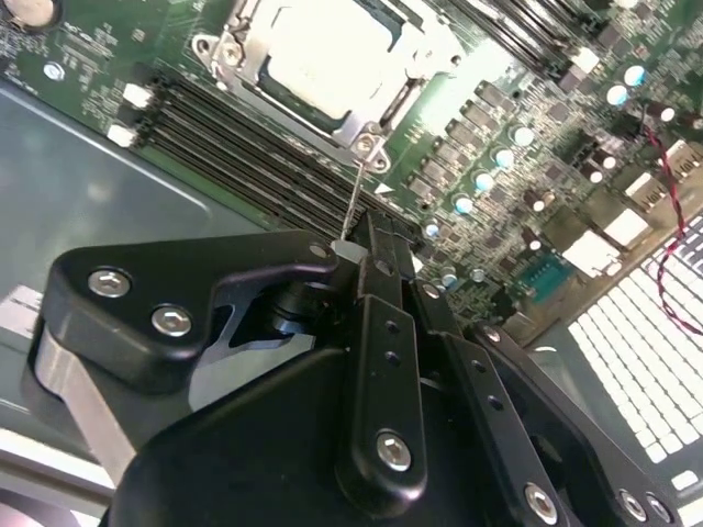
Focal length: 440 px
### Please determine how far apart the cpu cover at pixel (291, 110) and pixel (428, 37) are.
Looks like 0.067 m.

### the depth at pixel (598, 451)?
Estimated at 0.087 m.

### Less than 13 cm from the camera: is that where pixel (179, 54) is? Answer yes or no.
No

